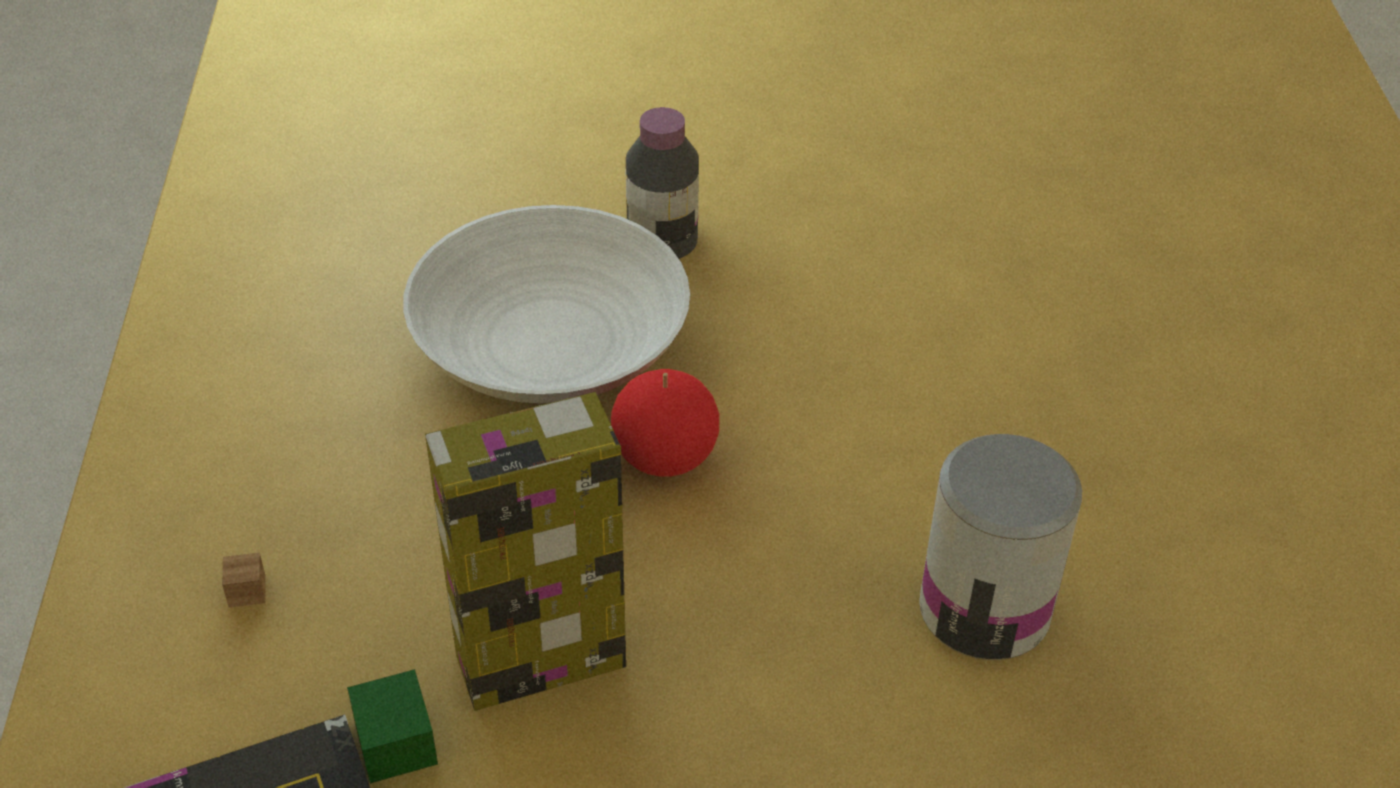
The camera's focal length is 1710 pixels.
Checking: how far is the bottle seen at (664, 180) from my camera right now in centimeters? Roughly is fine. Tell me briefly.
113 cm.
Is it the can seen at (998, 545) or the bowl seen at (546, 302) that's closer to the camera? Tell me briefly.
Looks like the can.
Under 60 cm from the camera, the spot at (619, 41)? (Y/N)
N.
Which is at less depth: the spot at (586, 272) or the spot at (686, 401)? Tell me briefly.
I'd say the spot at (686, 401).
What distance is there between the bowl seen at (546, 302) and the block seen at (244, 580) in centimeters? Roughly is fine. Tell me briefly.
About 30 cm, straight-line.
